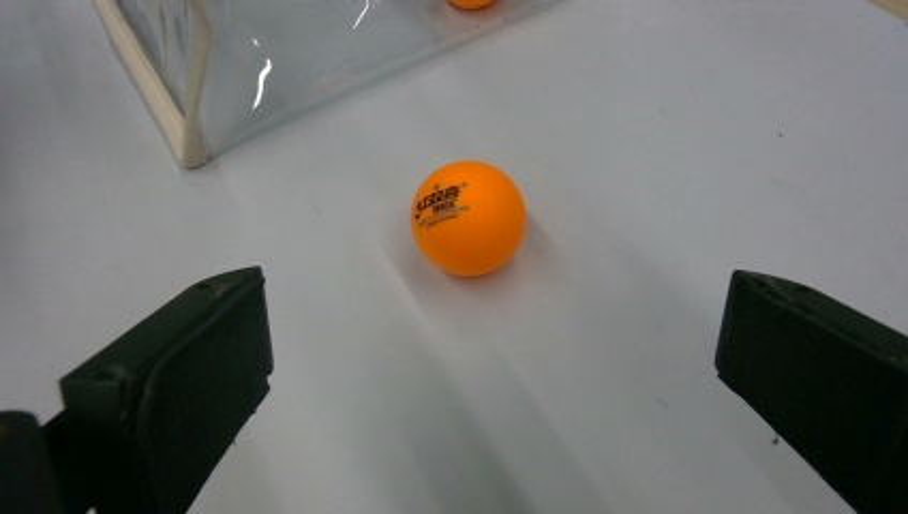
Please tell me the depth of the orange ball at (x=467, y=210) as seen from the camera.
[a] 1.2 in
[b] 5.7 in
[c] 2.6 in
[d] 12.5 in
b

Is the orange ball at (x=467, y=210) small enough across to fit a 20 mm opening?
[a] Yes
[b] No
b

